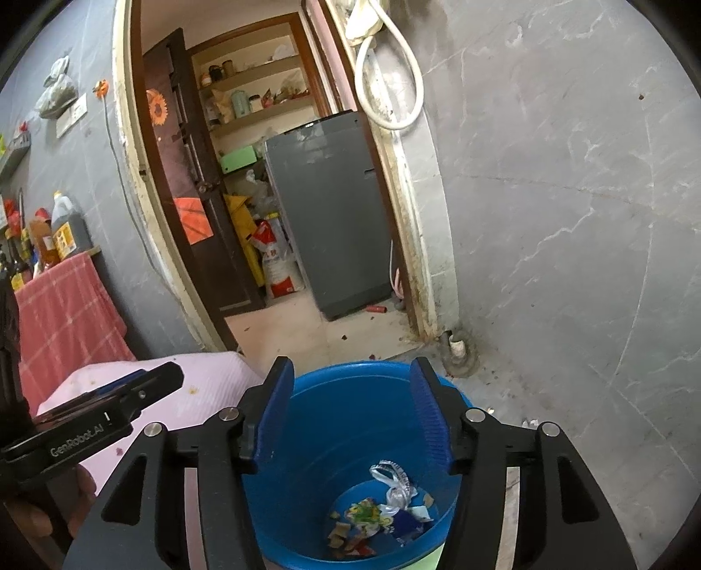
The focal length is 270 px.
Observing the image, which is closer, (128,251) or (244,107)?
(128,251)

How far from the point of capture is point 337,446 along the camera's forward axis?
0.36 metres

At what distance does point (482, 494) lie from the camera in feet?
0.15

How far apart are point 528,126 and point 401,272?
65.5cm

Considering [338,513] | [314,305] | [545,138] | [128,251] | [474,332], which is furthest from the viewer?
[314,305]

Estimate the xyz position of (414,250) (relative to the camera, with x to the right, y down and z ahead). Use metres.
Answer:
(0.200, -0.125, 0.782)

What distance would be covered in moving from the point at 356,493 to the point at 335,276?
0.89 m

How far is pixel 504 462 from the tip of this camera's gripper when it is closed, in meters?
0.09

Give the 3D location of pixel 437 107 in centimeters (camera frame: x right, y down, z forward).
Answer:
(22.6, -46.5, 53.4)

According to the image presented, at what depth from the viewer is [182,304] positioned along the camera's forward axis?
70.5 centimetres

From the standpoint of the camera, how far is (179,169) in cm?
118.9

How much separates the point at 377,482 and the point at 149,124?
1.13 m

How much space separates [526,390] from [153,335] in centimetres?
111.5

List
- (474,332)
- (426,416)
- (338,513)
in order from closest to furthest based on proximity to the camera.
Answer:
(426,416) → (338,513) → (474,332)

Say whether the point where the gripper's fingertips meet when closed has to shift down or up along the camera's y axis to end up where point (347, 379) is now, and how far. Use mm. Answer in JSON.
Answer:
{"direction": "down", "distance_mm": 75}

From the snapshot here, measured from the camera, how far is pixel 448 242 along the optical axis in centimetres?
77.0

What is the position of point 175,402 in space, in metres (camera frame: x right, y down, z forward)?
(-0.204, 0.130, 0.252)

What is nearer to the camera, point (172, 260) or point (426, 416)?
point (426, 416)

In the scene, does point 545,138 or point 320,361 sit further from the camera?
point 320,361

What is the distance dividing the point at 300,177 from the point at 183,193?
0.80 meters

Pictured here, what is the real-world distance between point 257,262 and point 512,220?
4.776 ft

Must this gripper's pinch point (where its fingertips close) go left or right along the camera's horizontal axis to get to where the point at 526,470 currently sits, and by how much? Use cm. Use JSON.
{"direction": "right", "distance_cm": 5.8}

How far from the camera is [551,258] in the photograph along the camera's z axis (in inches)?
15.04

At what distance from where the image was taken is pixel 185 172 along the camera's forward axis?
120.5 centimetres

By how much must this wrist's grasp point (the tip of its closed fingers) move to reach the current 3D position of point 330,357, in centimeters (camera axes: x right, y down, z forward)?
(-6.6, 21.3, 88.6)

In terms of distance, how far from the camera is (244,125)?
5.188ft

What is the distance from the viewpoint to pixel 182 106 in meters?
1.04
